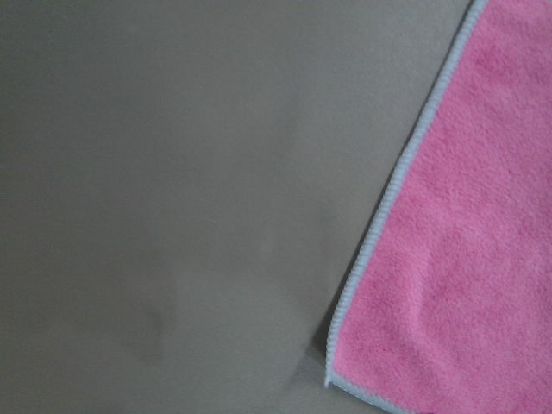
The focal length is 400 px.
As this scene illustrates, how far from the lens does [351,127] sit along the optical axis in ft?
0.649

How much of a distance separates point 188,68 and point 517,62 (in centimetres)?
17.6

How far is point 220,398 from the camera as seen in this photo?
19.0 centimetres

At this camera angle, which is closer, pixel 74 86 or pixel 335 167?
pixel 74 86

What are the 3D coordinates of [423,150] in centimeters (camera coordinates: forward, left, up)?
(20.7, -7.6, 3.0)

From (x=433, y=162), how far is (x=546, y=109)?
7.4 centimetres

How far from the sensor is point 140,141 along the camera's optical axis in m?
0.177

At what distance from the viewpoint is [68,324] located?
0.174 metres

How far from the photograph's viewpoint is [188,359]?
0.186 meters

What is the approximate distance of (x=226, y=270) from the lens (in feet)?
0.617

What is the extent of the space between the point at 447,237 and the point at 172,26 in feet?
0.550

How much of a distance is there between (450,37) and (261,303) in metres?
0.167

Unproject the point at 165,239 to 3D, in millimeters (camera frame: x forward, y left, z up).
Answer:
(181, 50, -14)

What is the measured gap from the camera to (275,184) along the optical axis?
0.627 ft

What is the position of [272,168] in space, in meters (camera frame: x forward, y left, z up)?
(0.190, 0.001, 0.019)

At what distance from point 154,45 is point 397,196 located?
0.136m

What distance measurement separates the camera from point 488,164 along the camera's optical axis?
0.696ft

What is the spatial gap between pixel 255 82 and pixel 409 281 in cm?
12.5

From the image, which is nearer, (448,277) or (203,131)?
(203,131)

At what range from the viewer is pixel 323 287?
199 mm
